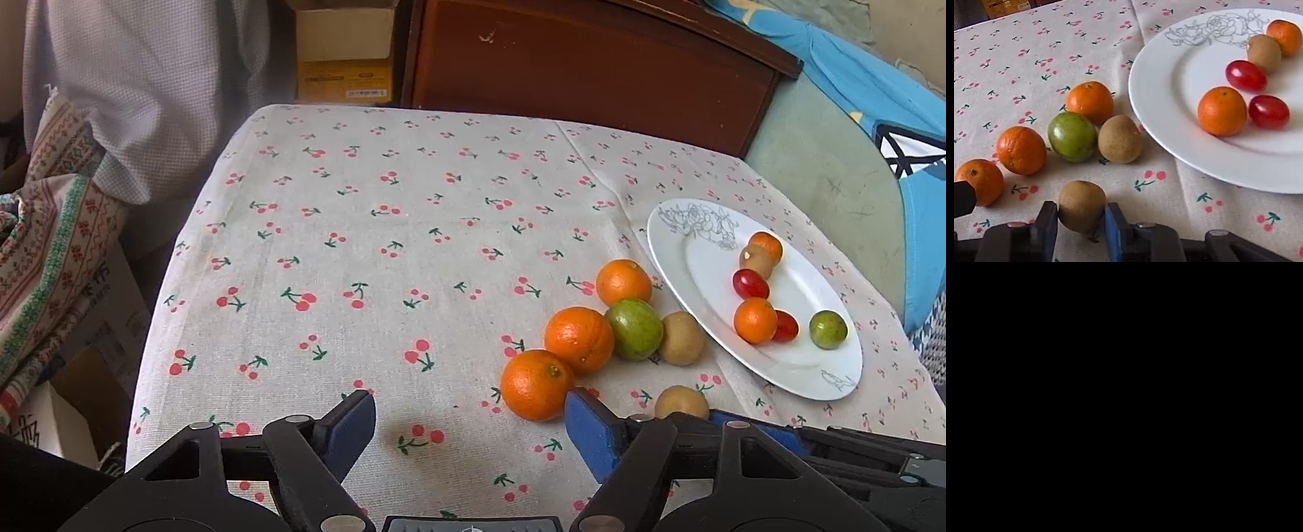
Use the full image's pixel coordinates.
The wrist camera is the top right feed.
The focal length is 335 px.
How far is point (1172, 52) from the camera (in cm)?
25.2
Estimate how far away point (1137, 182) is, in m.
0.187
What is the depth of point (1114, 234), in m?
0.108
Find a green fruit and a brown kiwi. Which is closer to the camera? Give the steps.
Green fruit: at (1072, 136), depth ≈ 19.9 cm
Brown kiwi: at (1082, 205), depth ≈ 14.3 cm
Compare the depths: 14.3 < 19.9
Answer: brown kiwi
